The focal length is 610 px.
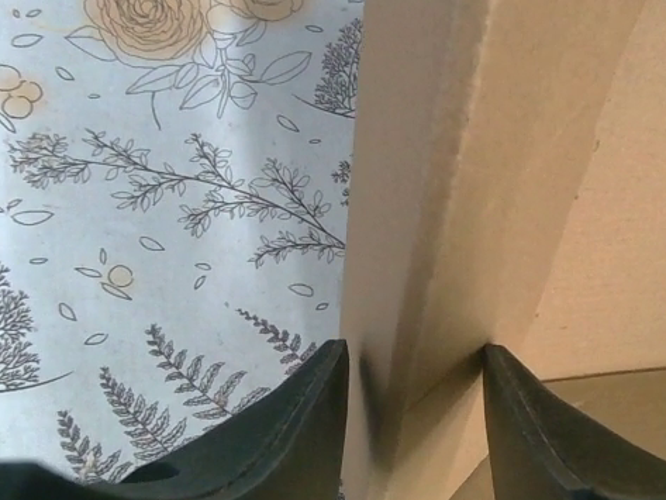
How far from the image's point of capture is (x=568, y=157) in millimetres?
116

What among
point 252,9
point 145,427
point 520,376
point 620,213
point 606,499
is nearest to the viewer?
point 606,499

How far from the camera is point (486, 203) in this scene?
0.346ft

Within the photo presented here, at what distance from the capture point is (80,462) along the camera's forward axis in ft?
0.661

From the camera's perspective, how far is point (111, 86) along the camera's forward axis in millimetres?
217

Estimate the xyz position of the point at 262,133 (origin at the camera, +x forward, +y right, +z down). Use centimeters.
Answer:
(22.2, -2.4, -4.1)

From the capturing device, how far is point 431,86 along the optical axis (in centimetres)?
9.3

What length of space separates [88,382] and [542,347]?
5.99 inches

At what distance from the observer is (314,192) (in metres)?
0.222

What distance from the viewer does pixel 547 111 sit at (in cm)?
10.3

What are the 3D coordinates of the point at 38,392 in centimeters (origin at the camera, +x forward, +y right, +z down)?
(20.3, -9.1, 4.5)

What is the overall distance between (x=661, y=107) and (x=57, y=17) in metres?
0.192

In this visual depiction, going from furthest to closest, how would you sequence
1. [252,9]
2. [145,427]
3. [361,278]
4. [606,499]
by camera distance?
[252,9] > [145,427] > [361,278] > [606,499]

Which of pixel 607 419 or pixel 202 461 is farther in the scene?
pixel 607 419

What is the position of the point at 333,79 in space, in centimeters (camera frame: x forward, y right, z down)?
(22.7, 0.1, -6.2)

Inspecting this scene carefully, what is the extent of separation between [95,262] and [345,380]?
11.0cm

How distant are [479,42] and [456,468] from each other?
12.7 cm

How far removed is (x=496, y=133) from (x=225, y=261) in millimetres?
136

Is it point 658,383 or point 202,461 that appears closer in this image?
point 202,461

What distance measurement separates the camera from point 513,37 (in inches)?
3.43

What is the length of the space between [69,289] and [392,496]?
124mm

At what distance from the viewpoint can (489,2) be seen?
81 millimetres

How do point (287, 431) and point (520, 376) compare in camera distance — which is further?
point (520, 376)
